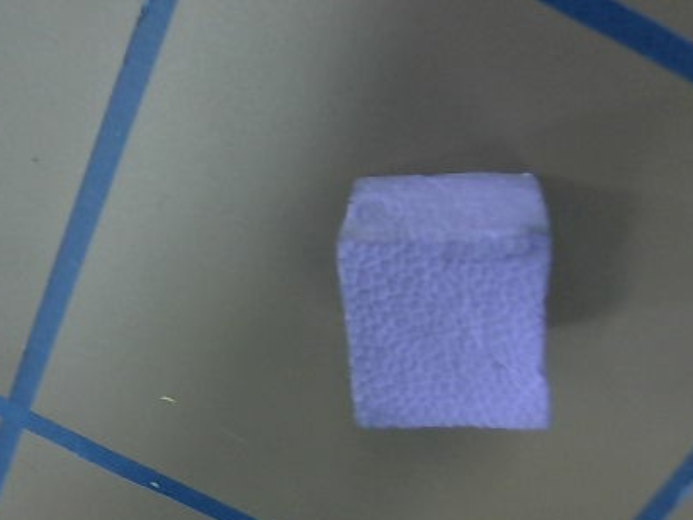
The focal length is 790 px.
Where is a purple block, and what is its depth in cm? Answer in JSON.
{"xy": [447, 303], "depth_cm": 20.6}
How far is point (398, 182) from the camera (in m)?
0.25
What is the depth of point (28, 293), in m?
0.30
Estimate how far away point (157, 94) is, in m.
0.26
